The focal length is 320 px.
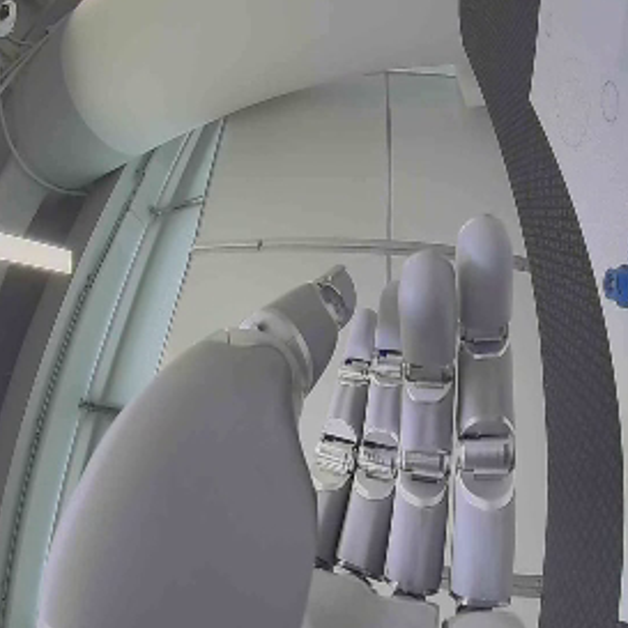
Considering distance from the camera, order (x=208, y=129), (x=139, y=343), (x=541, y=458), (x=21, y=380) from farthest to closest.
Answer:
(x=208, y=129) → (x=139, y=343) → (x=21, y=380) → (x=541, y=458)

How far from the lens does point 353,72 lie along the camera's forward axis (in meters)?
1.172

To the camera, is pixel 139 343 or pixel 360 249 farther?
pixel 139 343

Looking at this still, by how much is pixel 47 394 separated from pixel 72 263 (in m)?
0.596

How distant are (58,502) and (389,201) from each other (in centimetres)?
202.0

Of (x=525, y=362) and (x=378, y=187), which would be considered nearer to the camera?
(x=525, y=362)

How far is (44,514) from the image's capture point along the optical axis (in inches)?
43.39

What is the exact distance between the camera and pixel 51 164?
135.8 centimetres

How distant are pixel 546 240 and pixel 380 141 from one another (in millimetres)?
1212

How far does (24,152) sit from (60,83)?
536 mm

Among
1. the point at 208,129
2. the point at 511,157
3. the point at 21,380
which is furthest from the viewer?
the point at 208,129

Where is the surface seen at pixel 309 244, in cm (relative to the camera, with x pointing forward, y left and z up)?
(124.7, 1.7, 22.0)

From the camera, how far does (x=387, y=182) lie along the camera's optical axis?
126.6 cm

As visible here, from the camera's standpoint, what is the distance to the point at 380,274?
1135 millimetres

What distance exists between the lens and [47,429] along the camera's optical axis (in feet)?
3.980

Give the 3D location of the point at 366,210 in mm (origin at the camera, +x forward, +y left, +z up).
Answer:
(1241, -212, 332)

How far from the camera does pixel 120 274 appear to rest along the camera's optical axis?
1892 mm

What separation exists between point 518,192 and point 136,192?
2.403 meters

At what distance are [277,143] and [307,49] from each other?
1.551 ft

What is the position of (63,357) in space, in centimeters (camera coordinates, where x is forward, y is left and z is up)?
(138.7, 139.5, -14.1)

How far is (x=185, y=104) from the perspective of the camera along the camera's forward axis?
1.274 m

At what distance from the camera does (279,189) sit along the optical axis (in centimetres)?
139.1
